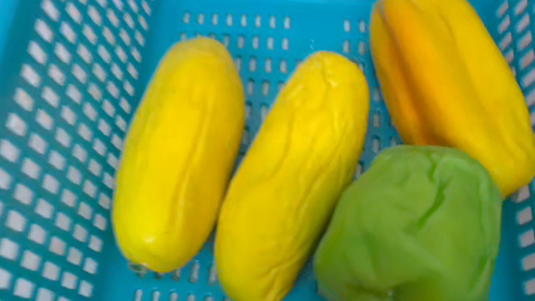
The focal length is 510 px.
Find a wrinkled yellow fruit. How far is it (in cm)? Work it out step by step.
Pixel: (296, 170)
Edges: (228, 297), (353, 62)
Size in pixels = √((353 − 228)² + (297 − 62)²) = 266 px
True size ≈ 12.0 cm
Depth = focal length × true size ÷ size in pixels = 510 × 12.0 ÷ 266 = 23.0 cm
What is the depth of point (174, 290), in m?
0.26
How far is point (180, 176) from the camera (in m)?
0.22
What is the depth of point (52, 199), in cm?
22.2
